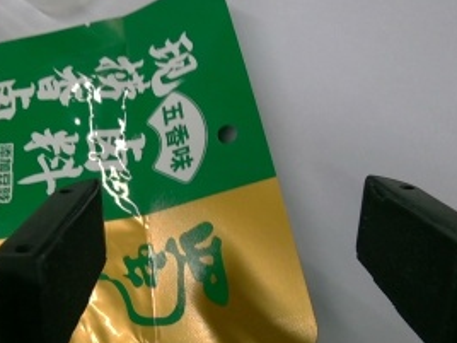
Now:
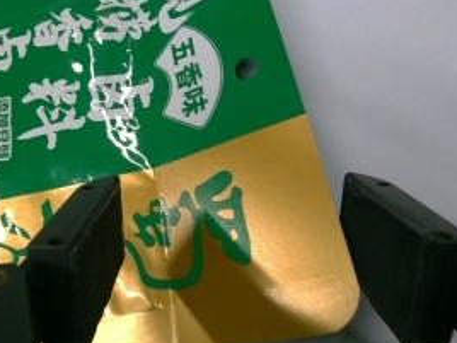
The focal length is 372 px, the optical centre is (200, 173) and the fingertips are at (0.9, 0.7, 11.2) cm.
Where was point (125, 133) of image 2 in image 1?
[118, 183]
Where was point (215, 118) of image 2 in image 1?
[199, 175]
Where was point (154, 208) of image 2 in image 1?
[142, 252]
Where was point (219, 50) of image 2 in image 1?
[204, 115]
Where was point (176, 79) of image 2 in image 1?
[166, 137]
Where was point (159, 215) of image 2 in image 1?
[147, 259]
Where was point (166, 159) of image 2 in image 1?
[154, 208]
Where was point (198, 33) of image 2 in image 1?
[187, 99]
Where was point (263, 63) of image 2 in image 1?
[241, 130]
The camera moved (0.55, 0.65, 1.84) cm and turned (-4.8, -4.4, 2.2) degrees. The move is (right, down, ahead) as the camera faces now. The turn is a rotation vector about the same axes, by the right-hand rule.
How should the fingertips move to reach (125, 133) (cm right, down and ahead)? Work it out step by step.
Same point in image 1: (118, 183)
Lens distortion: small
Corrected for the turn = (118, 183) rotated by (4.8, 4.4, -2.2) degrees = (147, 154)
Disparity in x = 147 − 125 = 22 px
Pixels from centre = 147 − 200 = -53 px
Depth = (focal length × move right − pixels from centre × move ahead) / disparity = (372 × 0.55 − (-53) × 1.84) / 22 = (204.6 − (-97.52)) / 22 = 302.12 / 22 = 13.7 cm
Right of the camera = (x − centre x) × depth / focal length = (125 − 200) × 13.7 / 372 = -2.8 cm
Down from the camera = (y − centre y) × depth / focal length = (133 − 173) × 13.7 / 372 = -1.5 cm
From the fingertips = (right, down, depth) − fingertips = (-2.8, -1.5, 13.7) − (0.9, 0.7, 11.2) = (-3.7, -2.2, 2.5) cm
Is that point where the fingertips would close? no
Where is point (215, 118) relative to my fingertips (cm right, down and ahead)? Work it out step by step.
Same point in image 1: (199, 175)
Lens distortion: small
Corrected for the turn = (199, 175) rotated by (4.8, 4.4, -2.2) degrees = (227, 143)
Disparity in y = 143 − 118 = 25 px
Pixels from centre = 143 − 173 = -30 px
Depth = (focal length × move down − pixels from centre × move ahead) / disparity = (372 × 0.65 − (-30) × 1.84) / 25 = (241.8 − (-55.2)) / 25 = 297 / 25 = 11.9 cm
Right of the camera = (x − centre x) × depth / focal length = (215 − 200) × 11.9 / 372 = 0.5 cm
Down from the camera = (y − centre y) × depth / focal length = (118 − 173) × 11.9 / 372 = -1.8 cm
From the fingertips = (right, down, depth) − fingertips = (0.5, -1.8, 11.9) − (0.9, 0.7, 11.2) = (-0.4, -2.5, 0.7) cm
Is that point where the fingertips would close? no
